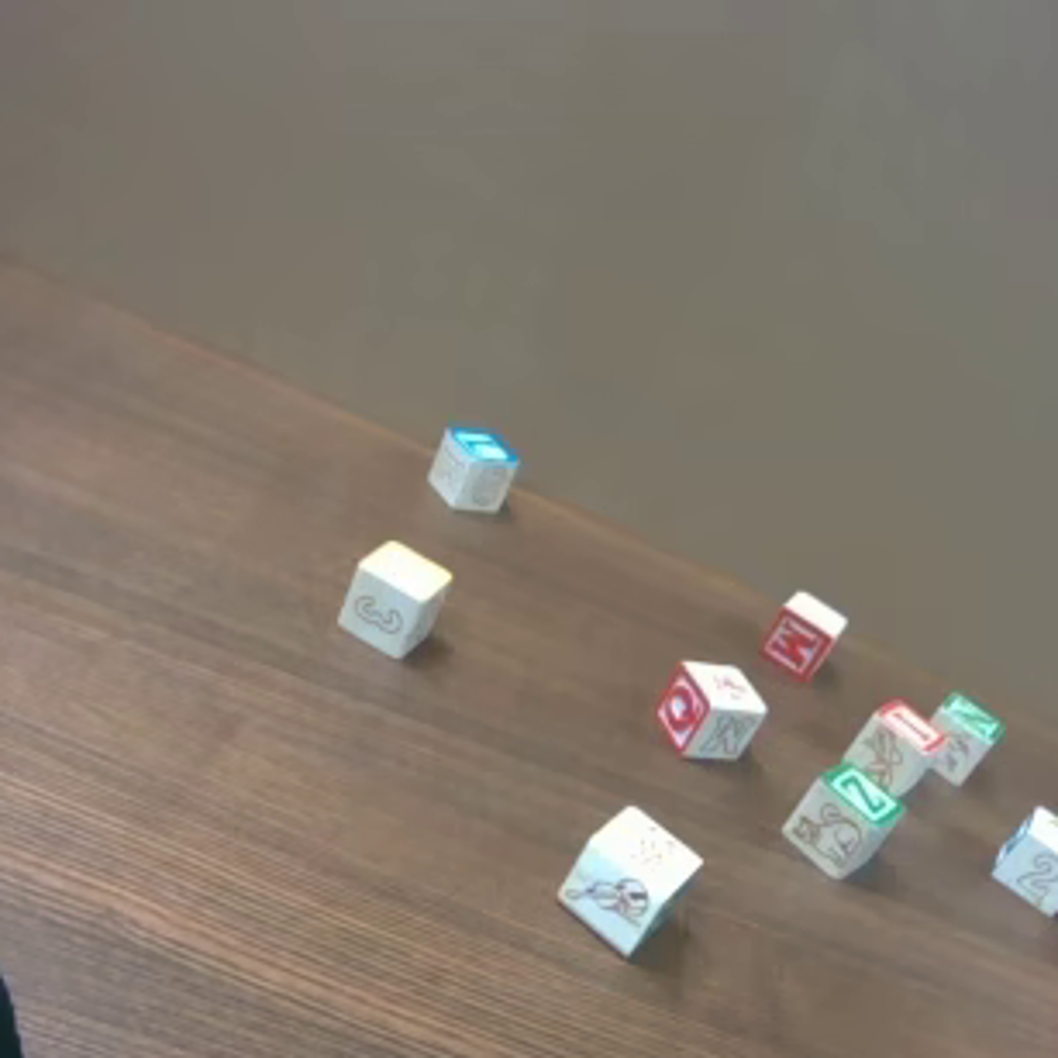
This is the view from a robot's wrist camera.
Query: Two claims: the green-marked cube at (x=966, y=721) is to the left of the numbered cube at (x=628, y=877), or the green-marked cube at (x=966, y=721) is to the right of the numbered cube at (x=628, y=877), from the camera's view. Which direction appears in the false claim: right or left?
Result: Left.
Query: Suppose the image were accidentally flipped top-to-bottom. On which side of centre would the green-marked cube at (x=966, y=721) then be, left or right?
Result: Right.
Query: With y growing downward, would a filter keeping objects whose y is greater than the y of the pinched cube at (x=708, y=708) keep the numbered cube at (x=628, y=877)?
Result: Yes.
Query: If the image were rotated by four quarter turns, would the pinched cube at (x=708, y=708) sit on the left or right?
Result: Right.
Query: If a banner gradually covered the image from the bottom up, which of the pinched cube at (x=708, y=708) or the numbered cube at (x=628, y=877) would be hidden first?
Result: The numbered cube.
